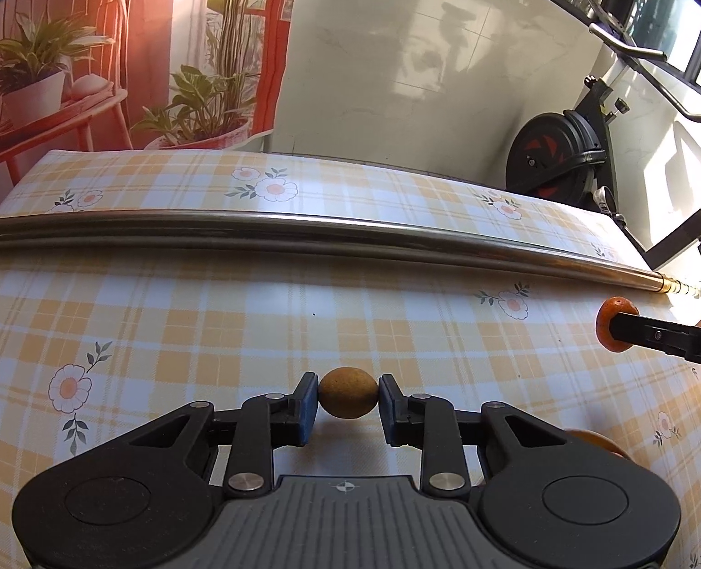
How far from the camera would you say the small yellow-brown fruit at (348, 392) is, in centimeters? The depth is 13.3 centimeters.
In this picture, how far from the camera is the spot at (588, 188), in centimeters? Close to 90.8 centimeters.
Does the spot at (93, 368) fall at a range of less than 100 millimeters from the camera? no
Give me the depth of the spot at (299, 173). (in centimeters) Its depth is about 32.9 centimeters.
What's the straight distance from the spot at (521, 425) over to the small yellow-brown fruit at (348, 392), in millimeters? Around 71 millimeters, point to point.
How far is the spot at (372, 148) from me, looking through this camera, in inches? It's 53.3 inches away.
